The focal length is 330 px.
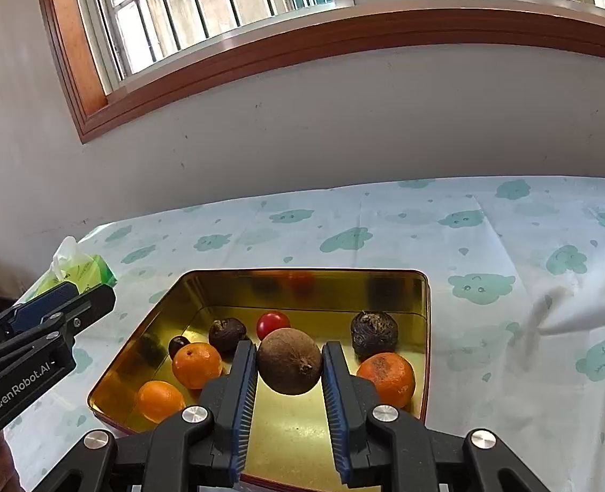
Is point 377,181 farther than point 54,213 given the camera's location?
No

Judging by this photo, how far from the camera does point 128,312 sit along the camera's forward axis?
374mm

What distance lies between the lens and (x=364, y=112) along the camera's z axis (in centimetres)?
56.8

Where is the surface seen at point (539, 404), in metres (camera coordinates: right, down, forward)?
(0.166, 0.105, 0.164)

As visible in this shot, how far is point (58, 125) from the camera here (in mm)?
759

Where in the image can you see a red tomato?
[273, 324]

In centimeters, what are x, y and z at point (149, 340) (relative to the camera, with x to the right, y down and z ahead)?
(-13.9, 8.4, 26.7)

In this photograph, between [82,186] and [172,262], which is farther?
[82,186]

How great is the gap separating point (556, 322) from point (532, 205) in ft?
0.74

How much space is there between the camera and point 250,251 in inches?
16.98

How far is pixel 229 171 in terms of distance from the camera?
708 millimetres

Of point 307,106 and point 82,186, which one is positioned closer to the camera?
point 307,106

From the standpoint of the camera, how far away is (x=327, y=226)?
0.44 m

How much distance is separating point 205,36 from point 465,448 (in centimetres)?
98.2

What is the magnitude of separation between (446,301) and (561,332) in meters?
0.11

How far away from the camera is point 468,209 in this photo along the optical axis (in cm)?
40.0

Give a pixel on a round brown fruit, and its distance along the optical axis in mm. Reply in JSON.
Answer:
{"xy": [290, 362], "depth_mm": 108}

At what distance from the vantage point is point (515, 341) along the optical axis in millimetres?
205

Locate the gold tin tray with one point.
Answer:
[423,311]

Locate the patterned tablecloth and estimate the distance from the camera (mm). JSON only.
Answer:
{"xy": [558, 386], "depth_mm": 169}

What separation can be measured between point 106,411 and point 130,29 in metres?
1.05
